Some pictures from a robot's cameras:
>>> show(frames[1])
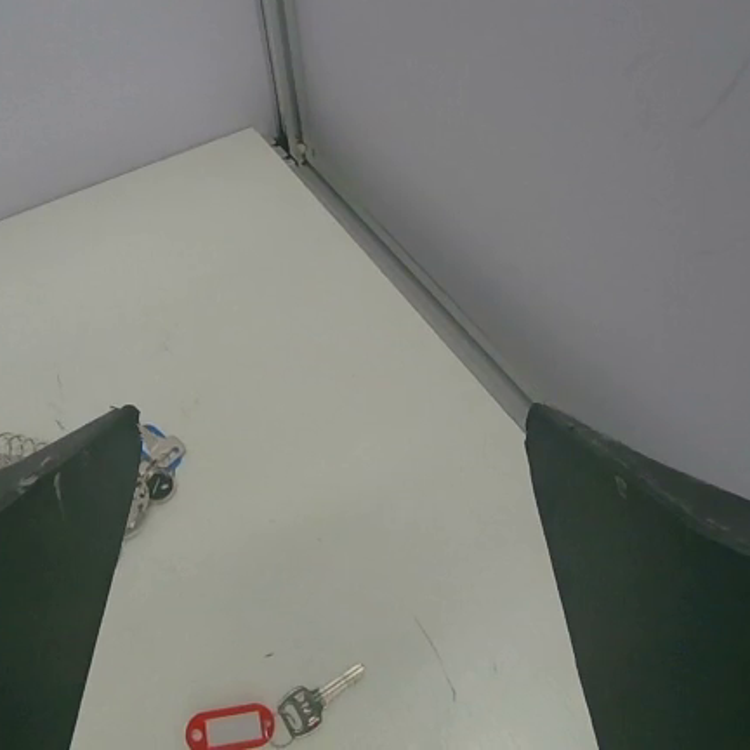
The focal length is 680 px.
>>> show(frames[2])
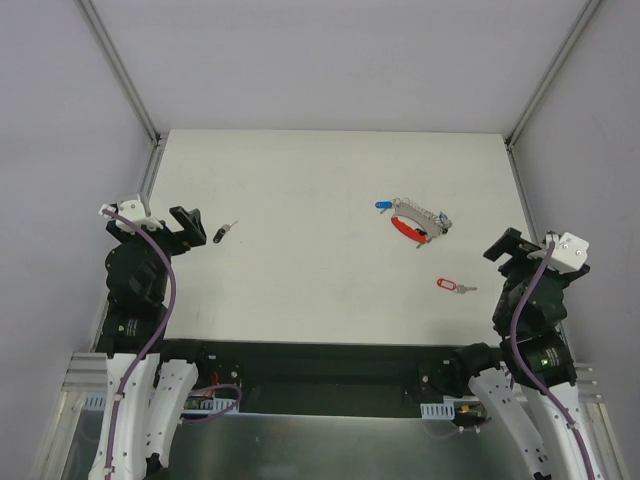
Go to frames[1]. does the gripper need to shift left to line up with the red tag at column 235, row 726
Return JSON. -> {"estimate": true}
